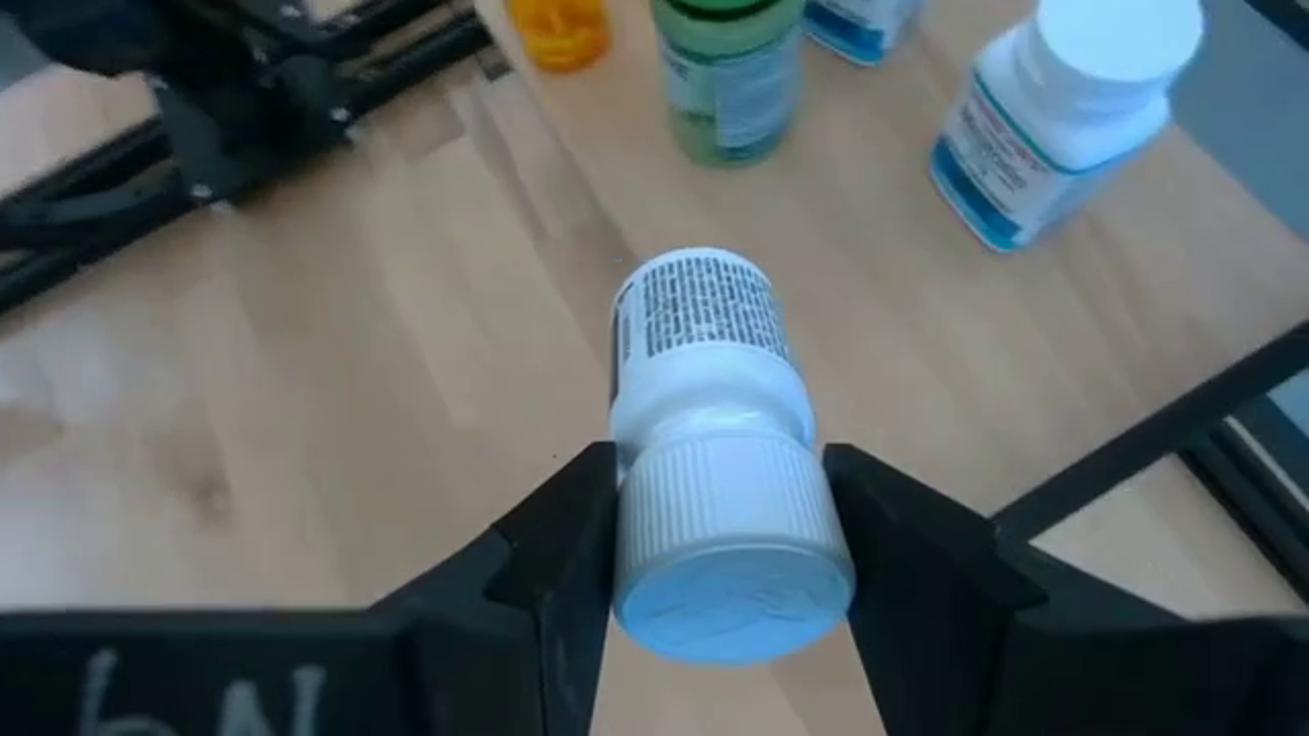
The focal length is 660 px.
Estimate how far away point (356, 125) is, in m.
0.472
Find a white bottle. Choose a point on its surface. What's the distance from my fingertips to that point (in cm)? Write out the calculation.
Where the fingertips would meet: at (710, 479), depth ≈ 10.9 cm
White bottle: at (698, 326), depth ≈ 10.5 cm
Forward = object depth - fingertip depth = 10.5 - 10.9 = -0.4 cm
Right of the fingertips ≈ -0.2 cm
Down from the fingertips ≈ -2.5 cm
Total distance = sqrt(forward^2 + right^2 + down^2) = sqrt((-0.4)^2 + (-0.2)^2 + (-2.5)^2) = 2.5 cm
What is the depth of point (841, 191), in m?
0.249
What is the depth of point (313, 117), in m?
0.448
